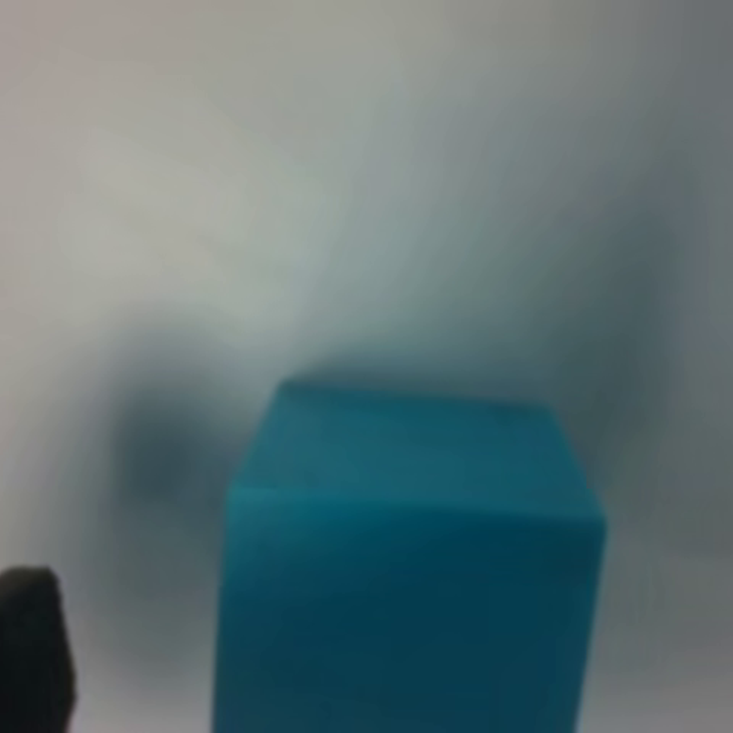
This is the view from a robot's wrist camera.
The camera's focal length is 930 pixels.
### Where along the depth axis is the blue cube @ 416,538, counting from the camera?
0.104 m

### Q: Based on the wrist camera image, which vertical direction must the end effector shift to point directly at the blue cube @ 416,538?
up

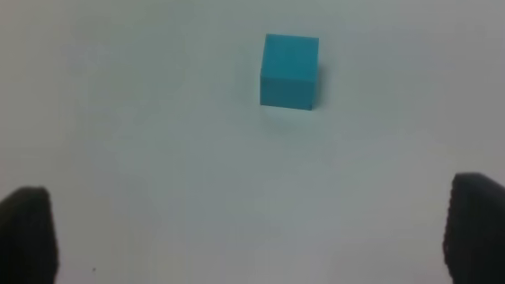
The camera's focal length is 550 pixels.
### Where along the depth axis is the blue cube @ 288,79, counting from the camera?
0.393 m

